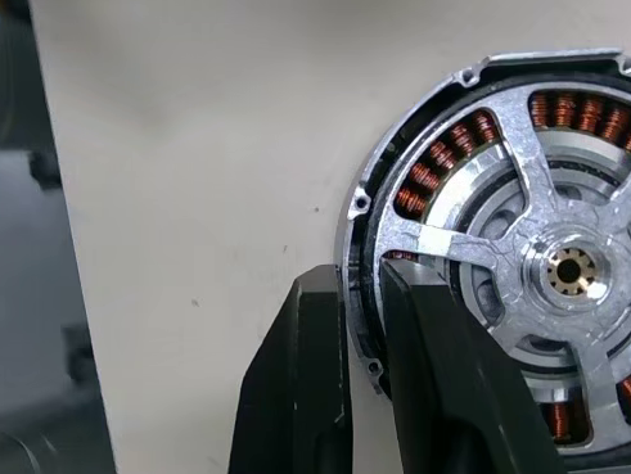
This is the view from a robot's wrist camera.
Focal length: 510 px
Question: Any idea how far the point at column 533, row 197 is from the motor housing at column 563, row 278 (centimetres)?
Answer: ~1.8 cm

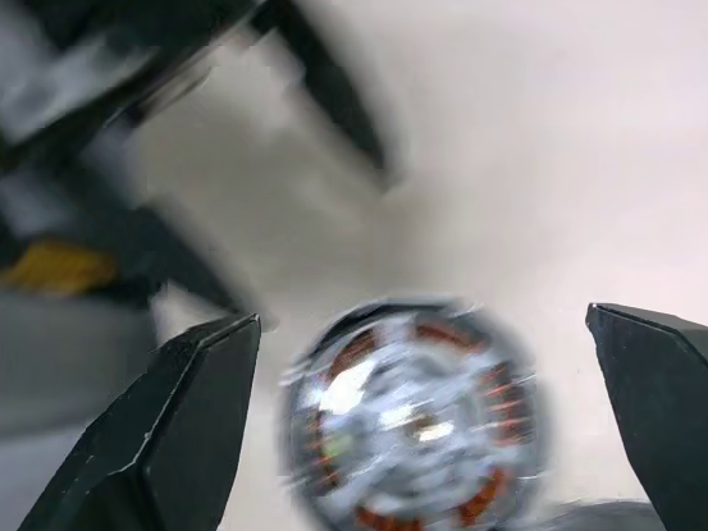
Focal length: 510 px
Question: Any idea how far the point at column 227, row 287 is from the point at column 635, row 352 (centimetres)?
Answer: ~10.2 cm

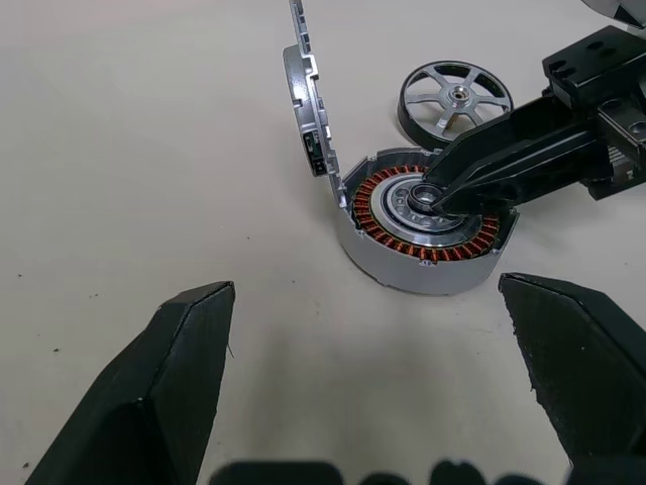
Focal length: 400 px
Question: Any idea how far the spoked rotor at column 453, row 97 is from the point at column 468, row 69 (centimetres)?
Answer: ~3.3 cm

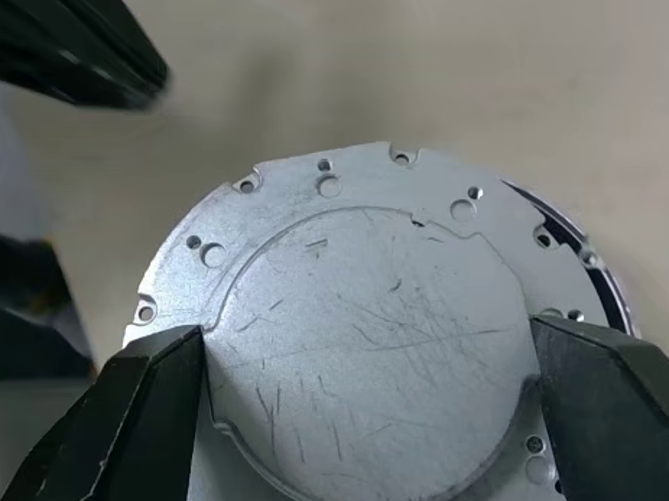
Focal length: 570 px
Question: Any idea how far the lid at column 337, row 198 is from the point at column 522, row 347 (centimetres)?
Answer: ~4.1 cm

